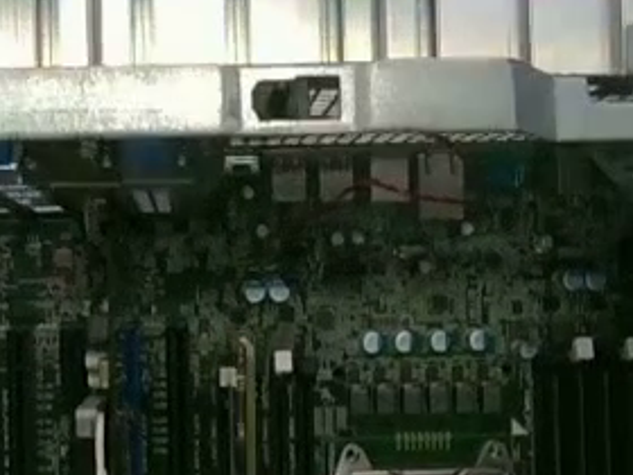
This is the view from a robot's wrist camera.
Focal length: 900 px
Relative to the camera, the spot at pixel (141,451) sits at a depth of 341 mm.
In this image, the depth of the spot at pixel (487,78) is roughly 213 mm.
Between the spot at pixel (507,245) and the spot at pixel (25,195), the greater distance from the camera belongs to the spot at pixel (507,245).
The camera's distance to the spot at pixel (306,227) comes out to 355 mm.
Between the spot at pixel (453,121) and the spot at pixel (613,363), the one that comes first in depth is the spot at pixel (453,121).
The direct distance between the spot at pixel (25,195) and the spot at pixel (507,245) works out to 191 mm.
